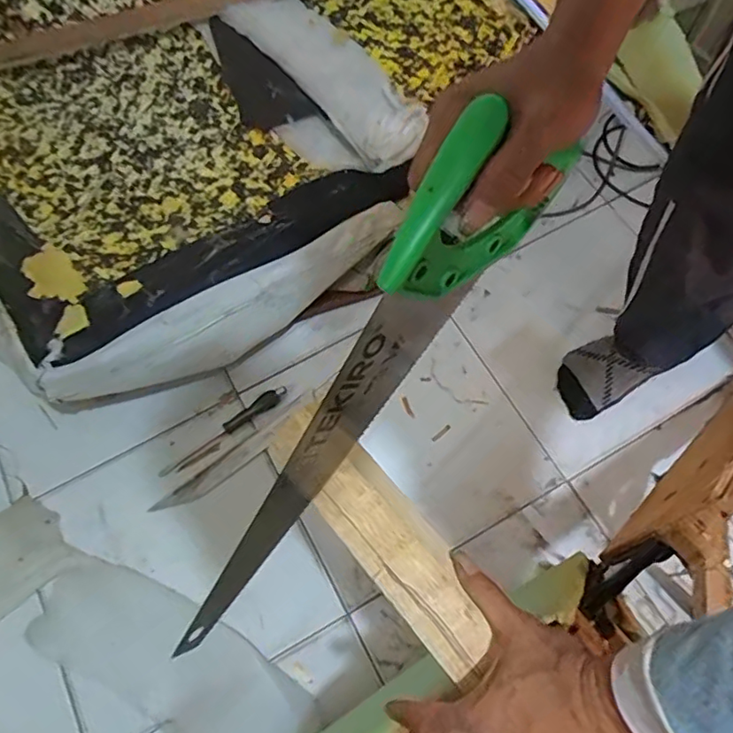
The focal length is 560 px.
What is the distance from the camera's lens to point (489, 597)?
16.27 inches

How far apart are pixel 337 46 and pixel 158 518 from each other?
85.9cm

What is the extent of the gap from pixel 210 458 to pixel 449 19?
0.887 metres

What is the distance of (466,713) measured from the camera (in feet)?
1.252

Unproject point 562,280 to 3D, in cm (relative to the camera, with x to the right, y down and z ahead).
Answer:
(35.0, -15.4, 100.3)

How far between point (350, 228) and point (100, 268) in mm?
396

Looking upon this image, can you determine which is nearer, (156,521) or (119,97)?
(156,521)

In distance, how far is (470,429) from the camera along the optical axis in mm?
937

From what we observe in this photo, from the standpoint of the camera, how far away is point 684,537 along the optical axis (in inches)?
19.05

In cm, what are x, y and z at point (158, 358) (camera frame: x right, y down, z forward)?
(-31.0, -1.1, 84.0)

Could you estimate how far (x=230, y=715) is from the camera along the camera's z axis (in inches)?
28.80

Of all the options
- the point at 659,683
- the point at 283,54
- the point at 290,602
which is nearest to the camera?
the point at 659,683

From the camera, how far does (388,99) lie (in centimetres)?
94.5

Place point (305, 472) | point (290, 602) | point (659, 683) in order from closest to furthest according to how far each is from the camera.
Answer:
point (659, 683) → point (305, 472) → point (290, 602)

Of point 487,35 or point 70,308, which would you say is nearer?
point 70,308

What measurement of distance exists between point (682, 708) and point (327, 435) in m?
0.264

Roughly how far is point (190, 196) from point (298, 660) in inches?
29.24

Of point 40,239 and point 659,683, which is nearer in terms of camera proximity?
point 659,683

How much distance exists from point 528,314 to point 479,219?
69.9cm

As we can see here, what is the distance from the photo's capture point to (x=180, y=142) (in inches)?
38.88

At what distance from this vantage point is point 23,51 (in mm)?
1056

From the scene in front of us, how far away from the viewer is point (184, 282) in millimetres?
871

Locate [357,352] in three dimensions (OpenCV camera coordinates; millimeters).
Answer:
(-6, -9, 379)
